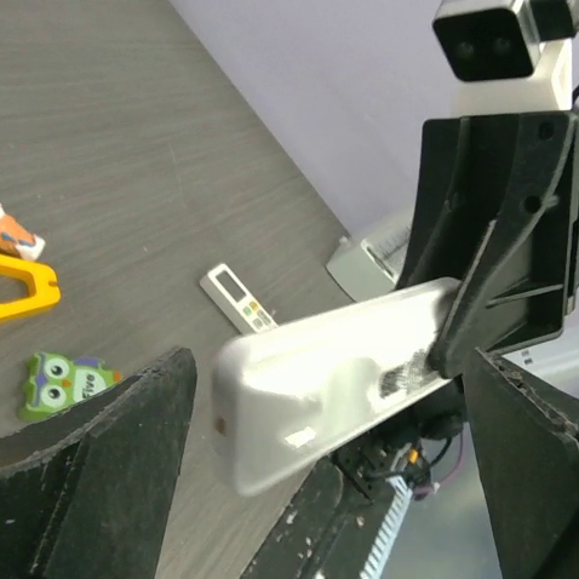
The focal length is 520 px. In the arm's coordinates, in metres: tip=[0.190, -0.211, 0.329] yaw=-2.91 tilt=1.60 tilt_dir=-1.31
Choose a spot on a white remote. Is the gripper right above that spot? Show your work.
White remote: pixel (228, 293)
Going straight down, the gripper lands at: (321, 363)
Gap right in the picture ≈ 0.115 m, ignoring height (the point only appears left of the landing spot because of the viewpoint)
Gap up in the picture ≈ 0.296 m
Picture right, in the arm's axes = (cos(yaw), sin(yaw)) = (cos(-2.91), sin(-2.91)) = (-0.973, -0.230)
Picture up, in the arm's axes = (-sin(yaw), cos(yaw)) = (0.230, -0.973)
Move = gap right × picture right + gap up × picture up = 0.115 × (-0.973, -0.230) + 0.296 × (0.230, -0.973) = (-0.044, -0.314) m
New position = tip + move = (0.190, -0.211) + (-0.044, -0.314) = (0.146, -0.525) m
Distance to move = √((-0.044)² + (-0.314)²) = 0.317 m
Lined up (within 0.02 m)? 0.317 ≥ 0.02, so no
